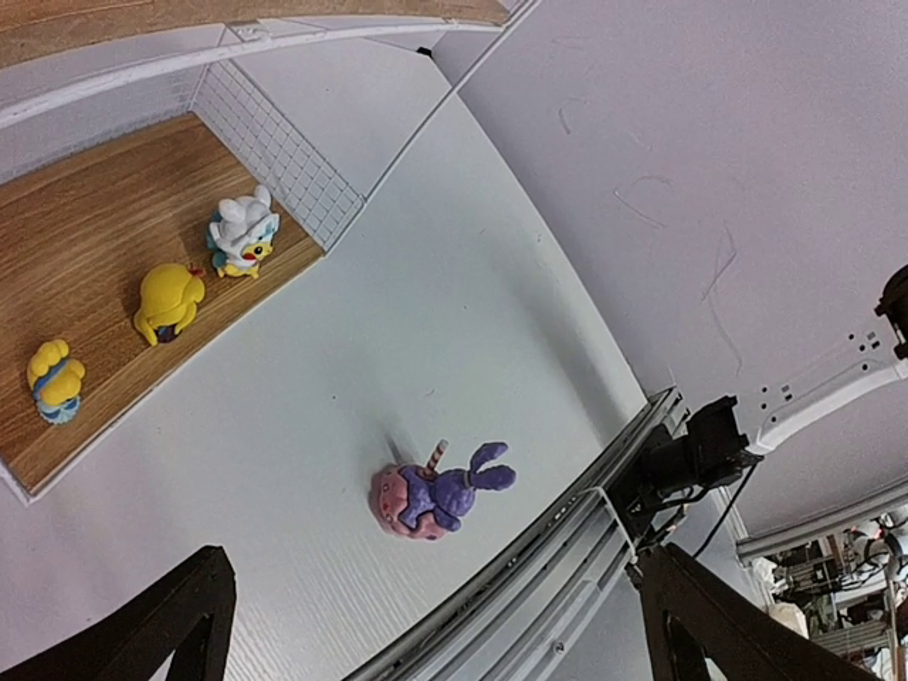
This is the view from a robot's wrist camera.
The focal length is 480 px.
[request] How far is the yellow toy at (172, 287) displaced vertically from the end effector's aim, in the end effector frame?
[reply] up: 0.8 cm
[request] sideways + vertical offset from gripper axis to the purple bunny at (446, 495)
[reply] right: 0.4 cm, down: 14.7 cm
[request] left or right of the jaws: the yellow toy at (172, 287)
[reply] left
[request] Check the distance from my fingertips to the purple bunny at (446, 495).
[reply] 23.0 cm
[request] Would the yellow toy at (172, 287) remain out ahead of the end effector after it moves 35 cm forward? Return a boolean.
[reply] false
